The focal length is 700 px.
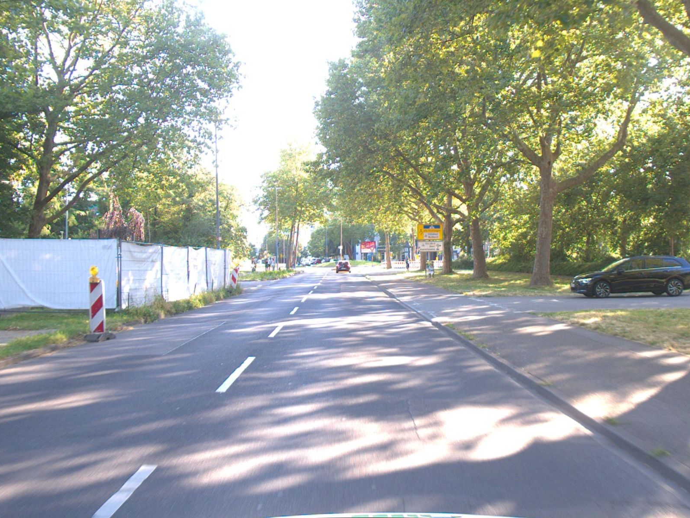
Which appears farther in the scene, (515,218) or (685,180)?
(515,218)

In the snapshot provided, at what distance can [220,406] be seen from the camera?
8177mm

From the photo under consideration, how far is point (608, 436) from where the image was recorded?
256 inches

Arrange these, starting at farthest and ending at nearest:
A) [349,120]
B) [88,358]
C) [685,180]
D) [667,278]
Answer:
[349,120] > [685,180] > [667,278] > [88,358]

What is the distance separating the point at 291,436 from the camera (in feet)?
22.1

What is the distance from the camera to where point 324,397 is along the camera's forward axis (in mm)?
8859

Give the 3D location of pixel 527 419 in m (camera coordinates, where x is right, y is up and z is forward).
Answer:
(1.94, -1.62, 7.34)

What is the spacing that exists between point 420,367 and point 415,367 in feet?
0.26

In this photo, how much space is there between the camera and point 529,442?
641 centimetres

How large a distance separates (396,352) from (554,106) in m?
19.6

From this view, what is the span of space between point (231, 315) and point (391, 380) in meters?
13.8

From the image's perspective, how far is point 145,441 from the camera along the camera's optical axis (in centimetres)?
669

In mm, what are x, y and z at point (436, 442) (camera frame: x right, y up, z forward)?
(859, -1638, 6508)

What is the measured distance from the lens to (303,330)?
17465mm

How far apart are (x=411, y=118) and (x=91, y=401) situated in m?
24.9

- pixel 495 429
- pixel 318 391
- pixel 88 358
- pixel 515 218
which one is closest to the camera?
pixel 495 429

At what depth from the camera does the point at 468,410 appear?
7.86 meters

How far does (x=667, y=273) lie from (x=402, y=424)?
848 inches

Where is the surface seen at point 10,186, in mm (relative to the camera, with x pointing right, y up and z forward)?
(-15384, 3182, 32570)

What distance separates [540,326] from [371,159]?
27.1 meters

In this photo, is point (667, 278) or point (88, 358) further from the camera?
point (667, 278)

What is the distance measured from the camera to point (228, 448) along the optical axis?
6.44 metres
